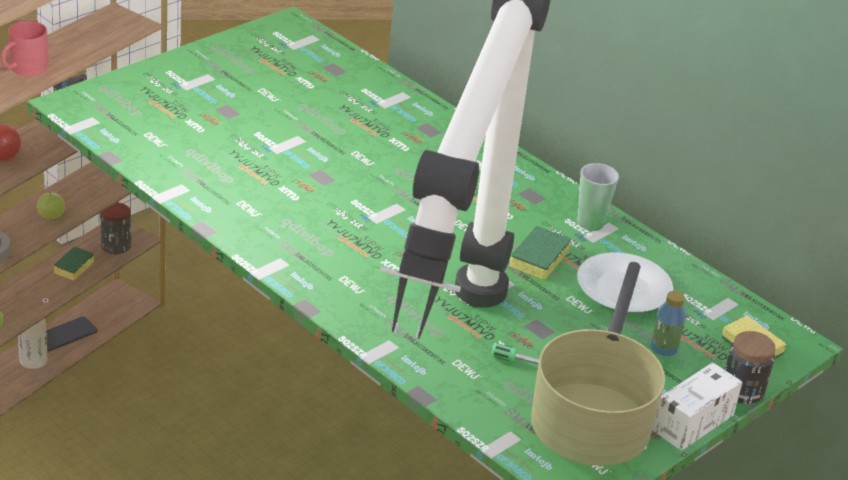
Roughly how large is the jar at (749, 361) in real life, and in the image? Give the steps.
Real span ≈ 11.9 cm
Edges: (738, 401), (758, 332)
Span in the image = √((758 − 738)² + (401 − 332)²) = 72 px
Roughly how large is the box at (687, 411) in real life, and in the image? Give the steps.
Real span ≈ 15.8 cm
Edges: (657, 432), (736, 378)
Span in the image = √((736 − 657)² + (432 − 378)²) = 96 px
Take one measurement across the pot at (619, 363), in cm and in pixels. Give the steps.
Real span ≈ 19.7 cm
Edges: (541, 353), (663, 370)
Span in the image = √((663 − 541)² + (370 − 353)²) = 123 px
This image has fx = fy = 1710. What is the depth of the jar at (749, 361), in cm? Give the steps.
Depth = focal length × real span / span in the image = 1710 × 11.9 / 72 = 282.6 cm
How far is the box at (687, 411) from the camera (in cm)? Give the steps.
Depth = focal length × real span / span in the image = 1710 × 15.8 / 96 = 281.4 cm
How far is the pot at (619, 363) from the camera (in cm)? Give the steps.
Depth = focal length × real span / span in the image = 1710 × 19.7 / 123 = 273.9 cm
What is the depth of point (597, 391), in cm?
282.8
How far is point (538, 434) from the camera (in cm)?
272.7
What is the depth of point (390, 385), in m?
2.81
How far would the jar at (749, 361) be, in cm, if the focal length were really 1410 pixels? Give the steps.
Depth = focal length × real span / span in the image = 1410 × 11.9 / 72 = 233.0 cm
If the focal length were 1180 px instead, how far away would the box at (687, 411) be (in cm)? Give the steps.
Depth = focal length × real span / span in the image = 1180 × 15.8 / 96 = 194.2 cm
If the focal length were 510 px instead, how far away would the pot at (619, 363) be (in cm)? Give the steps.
Depth = focal length × real span / span in the image = 510 × 19.7 / 123 = 81.7 cm
